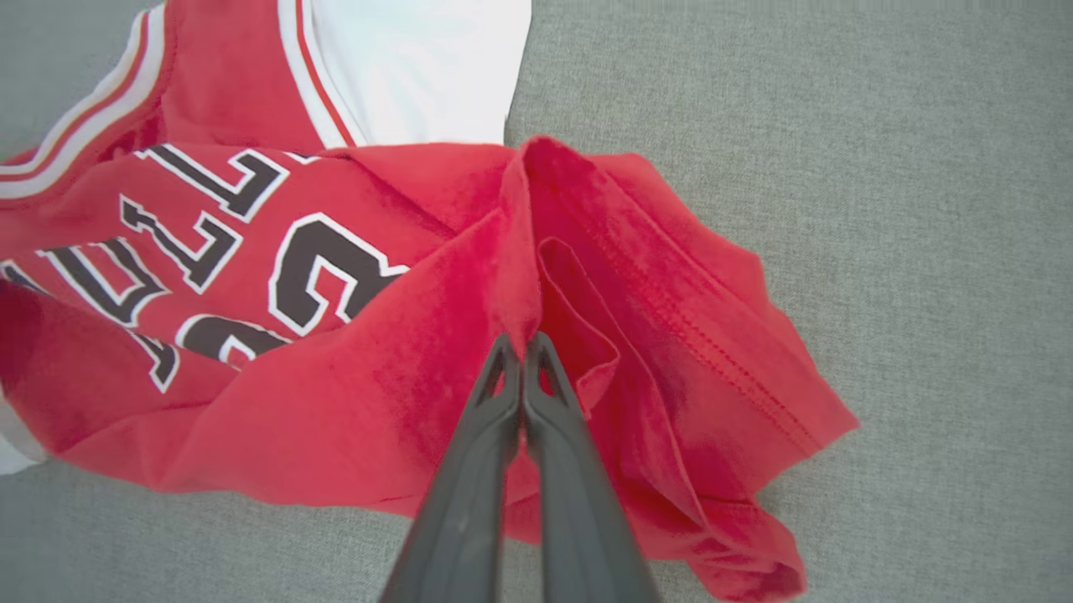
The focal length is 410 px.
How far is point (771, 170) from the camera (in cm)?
16.3
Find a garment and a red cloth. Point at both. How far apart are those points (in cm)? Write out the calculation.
Garment: at (299, 76), depth ≈ 17.9 cm
Red cloth: at (546, 237), depth ≈ 13.1 cm
Offset across the image ≈ 13.4 cm
Depth offset = 17.9 − 13.1 = 4.8 cm
Distance = √(offset across the image² + depth offset²) = √(13.4² + 4.8²) = 14.2 cm
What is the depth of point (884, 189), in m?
0.160
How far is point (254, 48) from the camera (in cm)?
18.3
